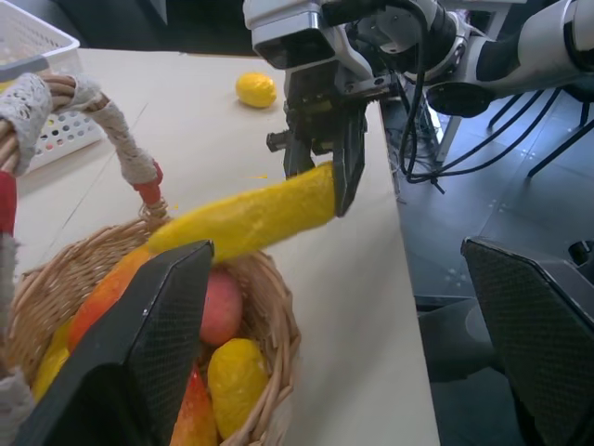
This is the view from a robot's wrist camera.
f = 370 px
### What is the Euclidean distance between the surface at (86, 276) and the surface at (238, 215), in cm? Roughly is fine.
18 cm

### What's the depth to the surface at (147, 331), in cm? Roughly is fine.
6 cm

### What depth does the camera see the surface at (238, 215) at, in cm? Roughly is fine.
20 cm

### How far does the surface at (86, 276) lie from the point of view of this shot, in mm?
294 mm

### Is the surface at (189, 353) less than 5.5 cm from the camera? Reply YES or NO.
NO

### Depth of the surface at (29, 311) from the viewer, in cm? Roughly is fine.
26 cm

